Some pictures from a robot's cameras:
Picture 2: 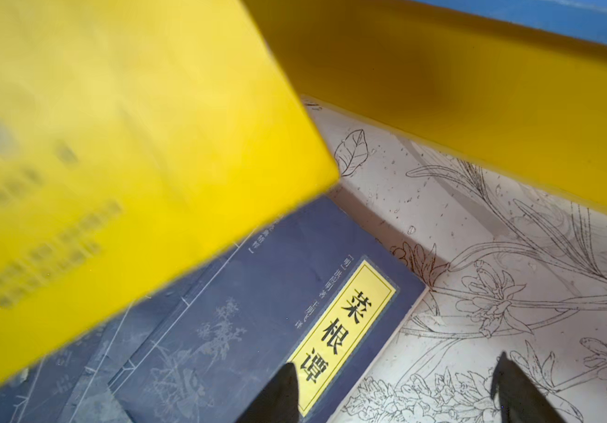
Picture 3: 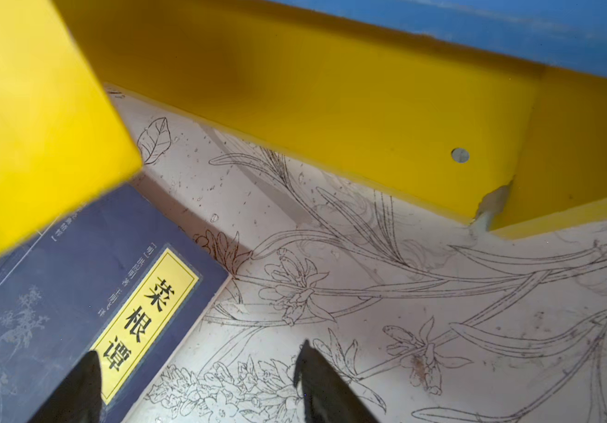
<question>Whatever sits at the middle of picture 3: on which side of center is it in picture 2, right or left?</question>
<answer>Right</answer>
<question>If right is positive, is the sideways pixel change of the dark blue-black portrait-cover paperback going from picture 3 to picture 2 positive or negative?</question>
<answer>Positive</answer>
